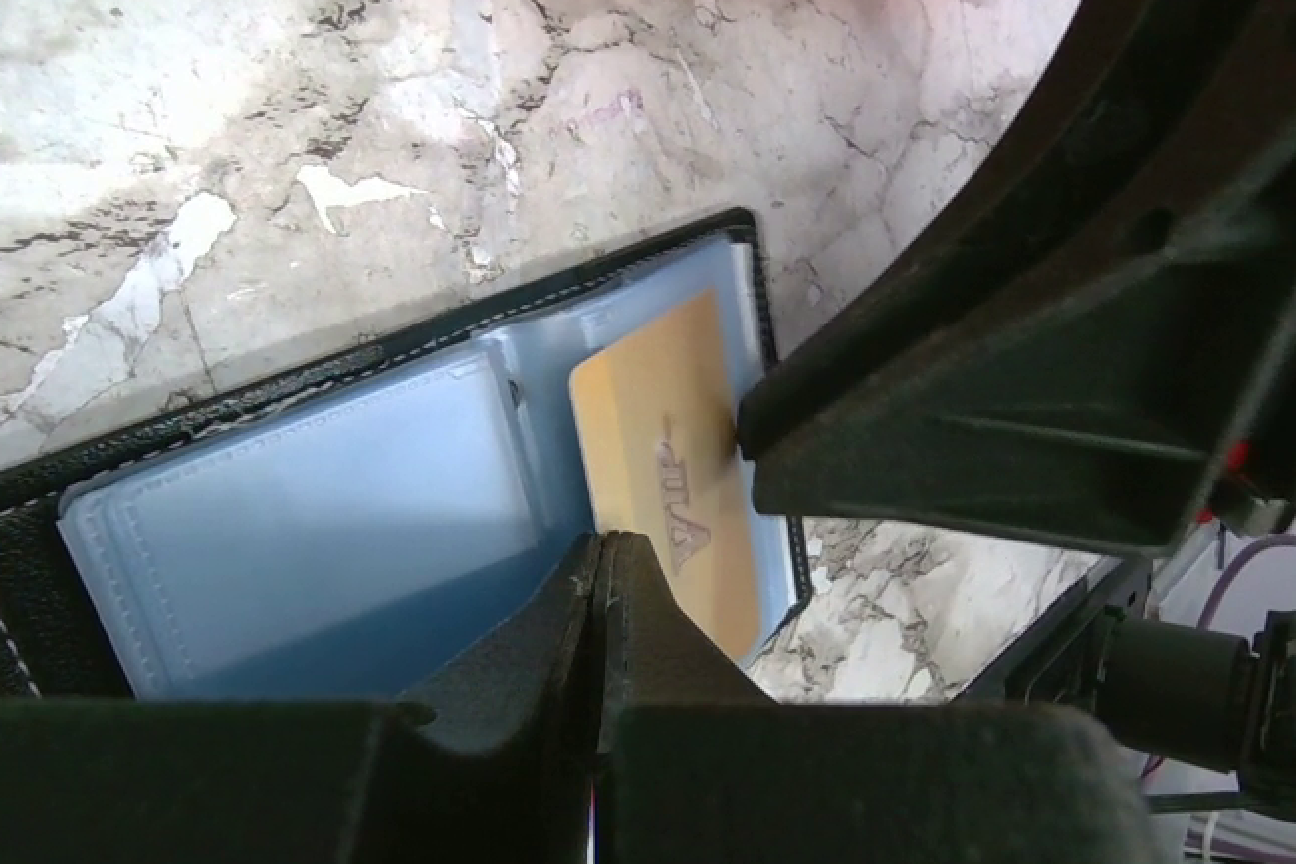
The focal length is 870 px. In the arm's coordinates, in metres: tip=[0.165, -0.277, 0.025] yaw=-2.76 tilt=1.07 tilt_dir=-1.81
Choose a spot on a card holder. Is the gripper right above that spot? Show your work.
Card holder: pixel (14, 552)
Spot straight below the gripper: (534, 536)
Error right in the image ≈ -0.081 m
Error up in the image ≈ 0.010 m
Image right, in the arm's axes = (cos(yaw), sin(yaw)) = (cos(-2.76), sin(-2.76)) = (-0.928, -0.372)
Image up, in the arm's axes = (-sin(yaw), cos(yaw)) = (0.372, -0.928)
Move = error right × image right + error up × image up = -0.081 × (-0.928, -0.372) + 0.010 × (0.372, -0.928) = (0.079, 0.021) m
Goal = tip + move = (0.165, -0.277) + (0.079, 0.021) = (0.244, -0.256) m
Distance to move = √(0.079² + 0.021²) = 0.082 m
Lined up (within 0.02 m)? 0.082 ≥ 0.02, so no
